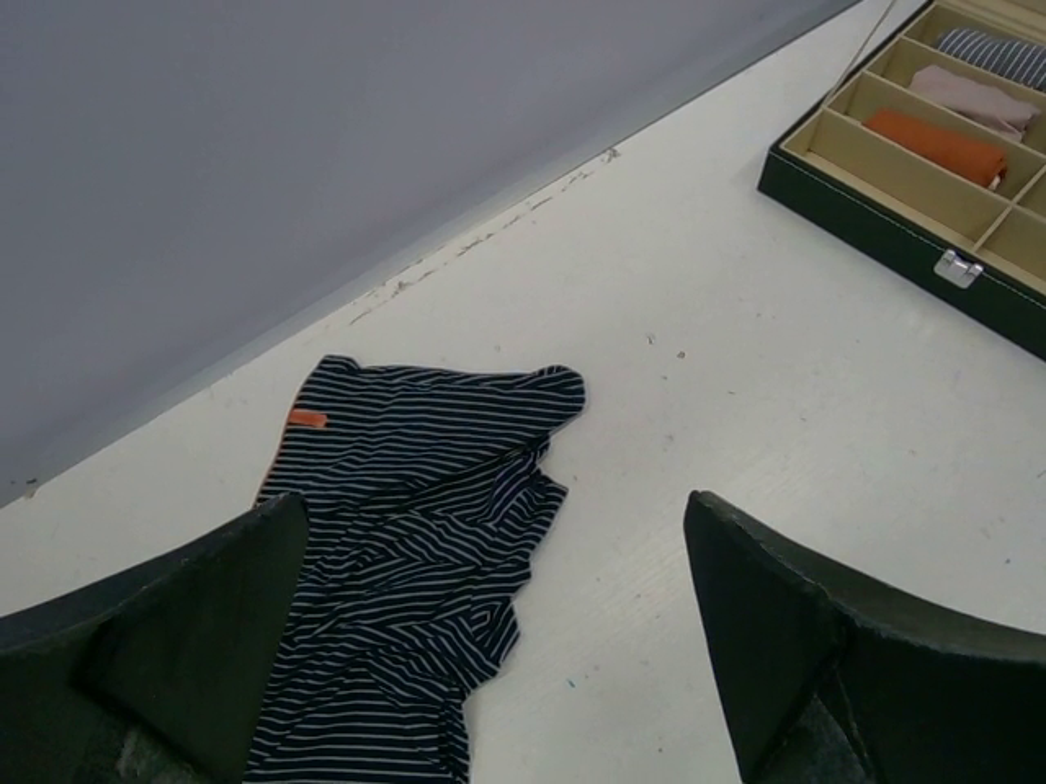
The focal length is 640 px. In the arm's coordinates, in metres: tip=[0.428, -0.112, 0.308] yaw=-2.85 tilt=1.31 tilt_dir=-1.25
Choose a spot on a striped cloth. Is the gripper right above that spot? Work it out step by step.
Striped cloth: pixel (412, 461)
Going straight down, the gripper lands at: (571, 639)
Error right in the image ~ -0.111 m
Error up in the image ~ 0.122 m
Image right, in the arm's axes = (cos(yaw), sin(yaw)) = (cos(-2.85), sin(-2.85)) = (-0.958, -0.287)
Image up, in the arm's axes = (-sin(yaw), cos(yaw)) = (0.287, -0.958)
Move = error right * image right + error up * image up = -0.111 * (-0.958, -0.287) + 0.122 * (0.287, -0.958) = (0.141, -0.085) m
Goal = tip + move = (0.428, -0.112) + (0.141, -0.085) = (0.569, -0.197) m
Distance to move = sqrt(0.141**2 + (-0.085)**2) = 0.165 m
Lined up (within 0.02 m)? 0.165 >= 0.02, so no
